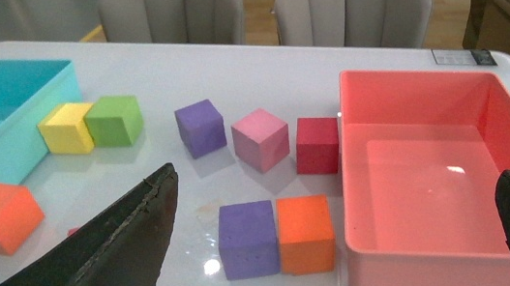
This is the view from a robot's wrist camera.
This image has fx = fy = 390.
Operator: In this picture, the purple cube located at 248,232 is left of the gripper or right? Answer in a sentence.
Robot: Relative to the end effector, the purple cube located at 248,232 falls on the left.
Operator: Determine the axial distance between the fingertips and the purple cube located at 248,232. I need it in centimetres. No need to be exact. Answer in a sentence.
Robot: The fingertips would come level with the purple cube located at 248,232 after a forward move of 21 cm.
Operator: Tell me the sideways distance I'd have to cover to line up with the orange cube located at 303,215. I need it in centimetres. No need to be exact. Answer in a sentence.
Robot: To line the gripper up with the orange cube located at 303,215, it needs to move 1 cm left.
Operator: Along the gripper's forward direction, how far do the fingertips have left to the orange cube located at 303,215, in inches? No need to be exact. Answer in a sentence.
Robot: The axial distance from the jaws to the orange cube located at 303,215 is 9 in.
